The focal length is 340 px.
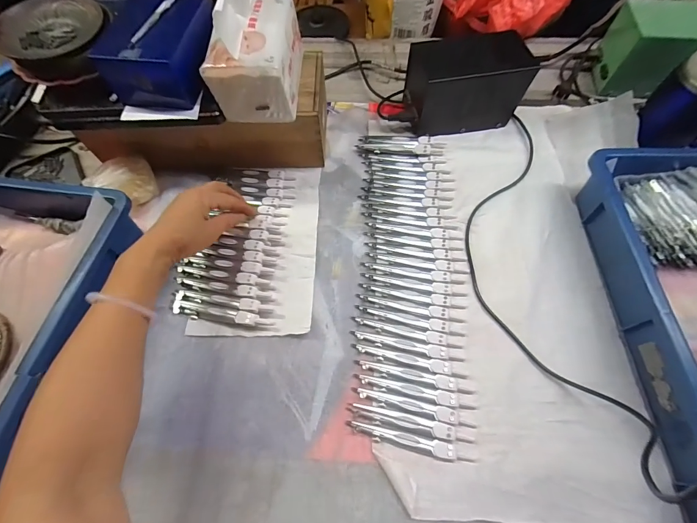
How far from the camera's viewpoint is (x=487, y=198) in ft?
1.60

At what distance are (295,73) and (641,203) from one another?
47.7cm

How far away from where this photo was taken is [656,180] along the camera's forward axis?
45.6cm

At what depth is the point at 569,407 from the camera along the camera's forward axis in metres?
0.36

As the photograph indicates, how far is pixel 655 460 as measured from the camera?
0.35 m

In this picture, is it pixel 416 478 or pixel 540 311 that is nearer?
pixel 416 478

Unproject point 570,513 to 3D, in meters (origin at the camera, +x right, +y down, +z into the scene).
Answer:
(0.208, 0.236, 0.322)

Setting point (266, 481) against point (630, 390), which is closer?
point (266, 481)

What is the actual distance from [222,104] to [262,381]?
0.33 meters

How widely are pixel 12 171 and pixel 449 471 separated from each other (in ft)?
2.43

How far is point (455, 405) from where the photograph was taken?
1.194 feet

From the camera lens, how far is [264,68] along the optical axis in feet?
1.22

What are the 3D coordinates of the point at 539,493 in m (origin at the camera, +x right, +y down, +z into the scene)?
(0.184, 0.224, 0.331)

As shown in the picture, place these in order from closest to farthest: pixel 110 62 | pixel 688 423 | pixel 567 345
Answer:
pixel 688 423 → pixel 110 62 → pixel 567 345

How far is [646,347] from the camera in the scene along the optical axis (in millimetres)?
361

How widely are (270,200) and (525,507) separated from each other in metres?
0.46

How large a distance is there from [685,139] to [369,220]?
1.572 feet

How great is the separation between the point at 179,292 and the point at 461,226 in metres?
0.38

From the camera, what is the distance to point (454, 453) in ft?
1.12

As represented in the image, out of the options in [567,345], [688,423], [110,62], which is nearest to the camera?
[688,423]

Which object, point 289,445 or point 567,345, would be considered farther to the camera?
point 567,345

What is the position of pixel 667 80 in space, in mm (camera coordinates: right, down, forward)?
(454, -257, 488)

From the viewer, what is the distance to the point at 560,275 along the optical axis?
43.3 centimetres
